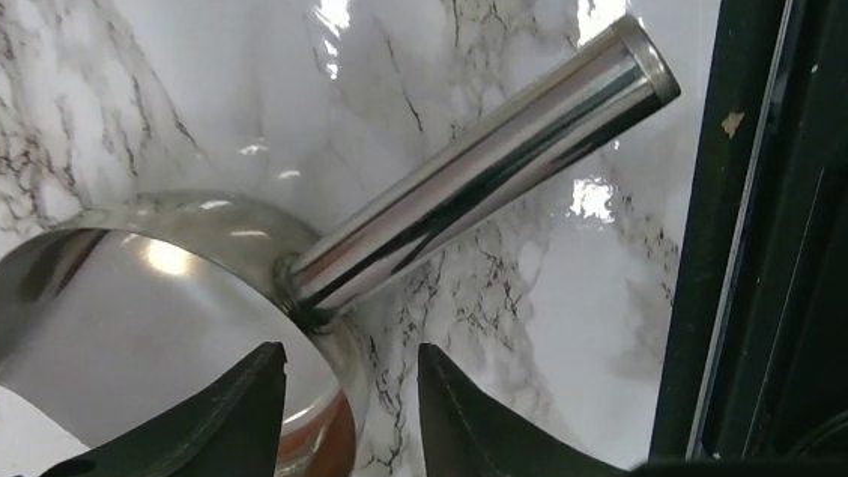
Question: Along the viewing direction, how far away is the shiny metal scoop? Give it in inches. Answer in JSON.
Answer: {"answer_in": 8.1}

Question: Tell me the along-axis distance from the gripper's tips to the handle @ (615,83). Give it in inches. Answer in JSON.
Answer: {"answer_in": 0.5}

Question: Exercise: find the lateral displacement from the fingertips to the handle. Give it in inches. Answer in JSON. Positive means right.
Answer: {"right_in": 2.0}

